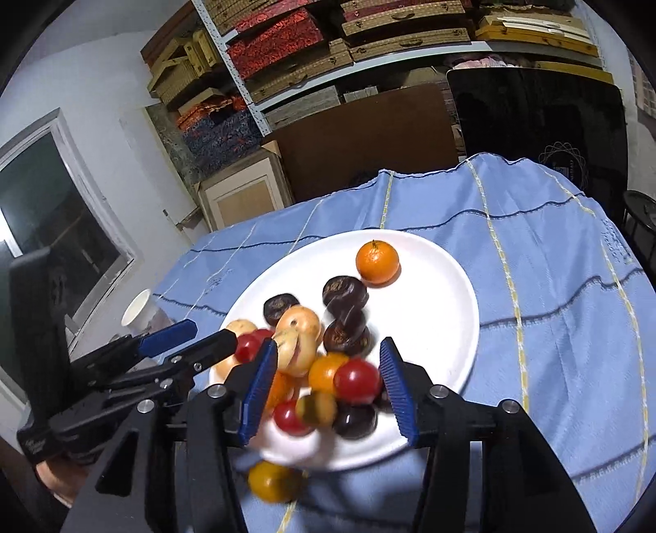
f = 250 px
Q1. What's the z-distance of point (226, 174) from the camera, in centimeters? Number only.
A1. 125.2

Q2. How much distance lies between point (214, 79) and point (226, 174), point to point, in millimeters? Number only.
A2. 670

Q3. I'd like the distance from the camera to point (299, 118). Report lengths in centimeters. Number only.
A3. 105.5

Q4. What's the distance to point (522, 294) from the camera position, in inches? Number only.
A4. 7.3

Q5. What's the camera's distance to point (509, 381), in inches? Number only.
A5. 5.6

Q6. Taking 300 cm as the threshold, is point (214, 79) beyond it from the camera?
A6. No

